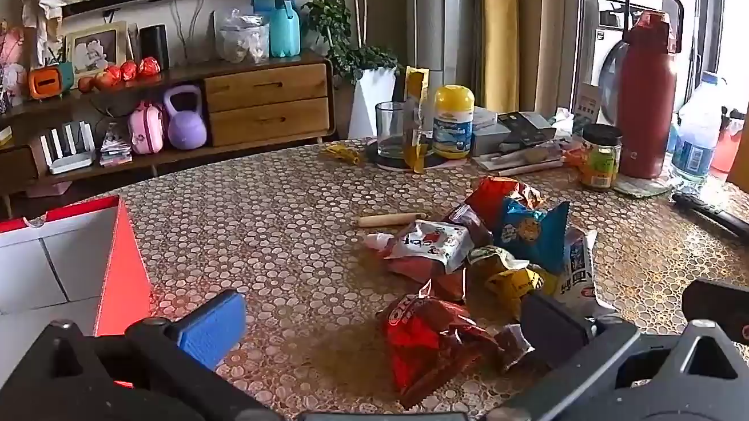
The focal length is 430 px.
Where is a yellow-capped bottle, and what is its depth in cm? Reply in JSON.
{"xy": [451, 123], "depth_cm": 63.8}
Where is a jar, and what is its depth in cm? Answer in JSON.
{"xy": [602, 156], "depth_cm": 54.5}
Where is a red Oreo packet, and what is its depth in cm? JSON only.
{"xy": [427, 345], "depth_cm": 28.4}
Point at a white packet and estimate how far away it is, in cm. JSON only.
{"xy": [434, 246], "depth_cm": 40.3}
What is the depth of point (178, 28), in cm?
170.0
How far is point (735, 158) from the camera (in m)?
0.77
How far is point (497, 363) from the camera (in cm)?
30.7
